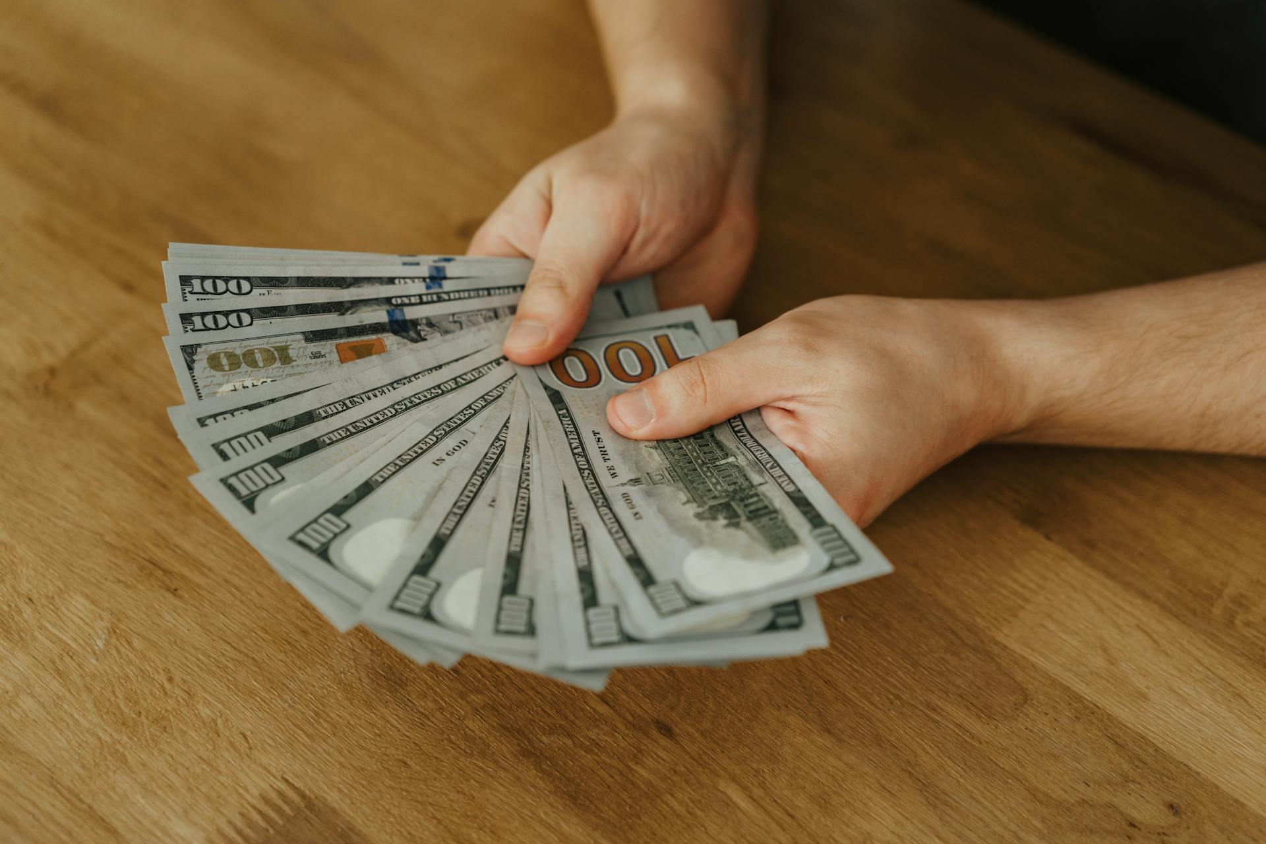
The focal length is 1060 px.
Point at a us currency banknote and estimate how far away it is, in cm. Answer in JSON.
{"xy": [689, 490], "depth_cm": 31.6}
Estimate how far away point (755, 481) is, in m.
0.317
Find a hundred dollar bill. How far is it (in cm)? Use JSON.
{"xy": [379, 302], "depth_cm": 35.7}
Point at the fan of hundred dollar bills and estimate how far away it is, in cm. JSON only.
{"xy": [488, 466], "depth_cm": 32.0}
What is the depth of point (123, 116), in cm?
44.8
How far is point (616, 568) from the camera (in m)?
0.289
